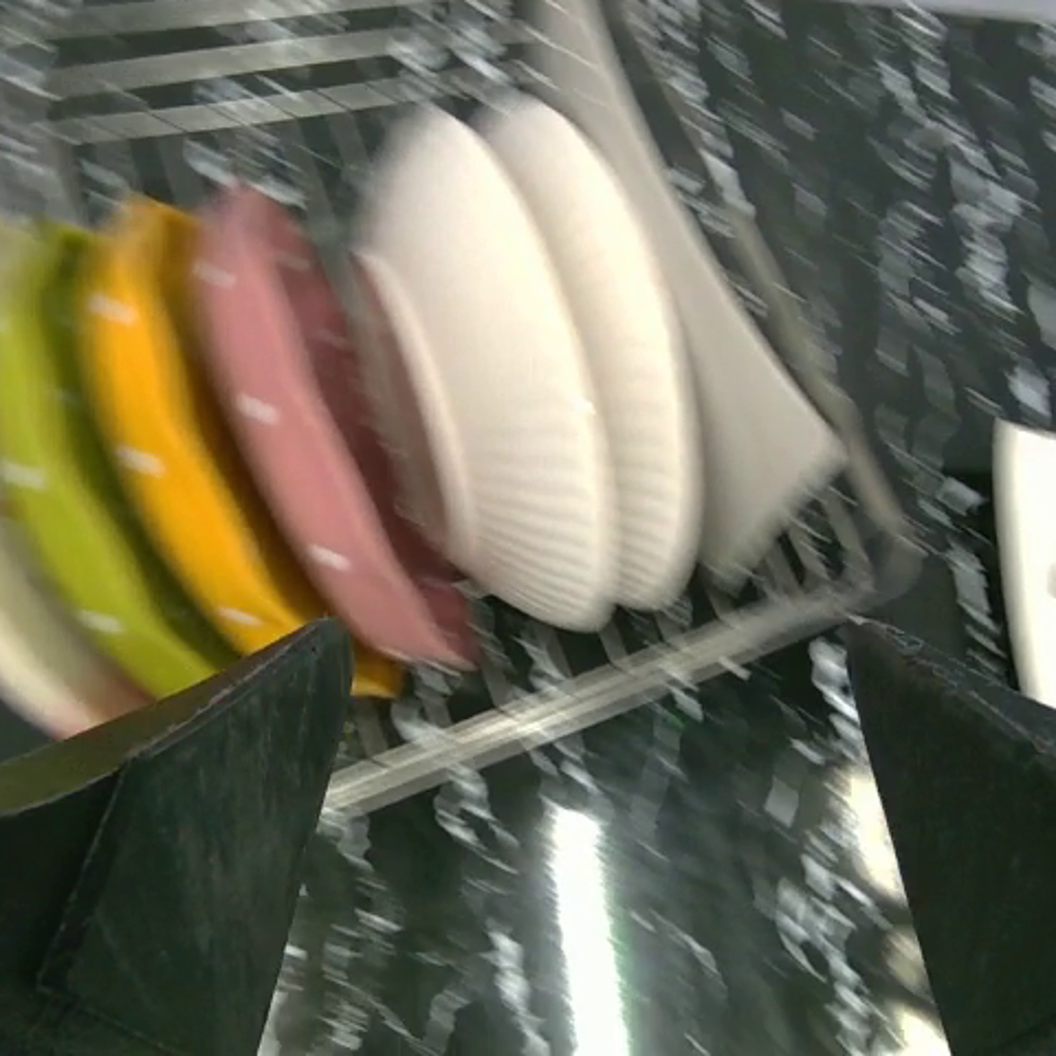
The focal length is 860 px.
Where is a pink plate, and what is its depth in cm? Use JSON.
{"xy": [284, 364], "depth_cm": 24.2}
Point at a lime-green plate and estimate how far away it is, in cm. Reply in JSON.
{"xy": [73, 511], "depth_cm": 22.6}
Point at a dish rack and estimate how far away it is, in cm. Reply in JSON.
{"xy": [73, 104], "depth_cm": 47.4}
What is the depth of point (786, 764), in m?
0.442
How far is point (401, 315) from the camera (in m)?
0.282
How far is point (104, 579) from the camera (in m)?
0.232
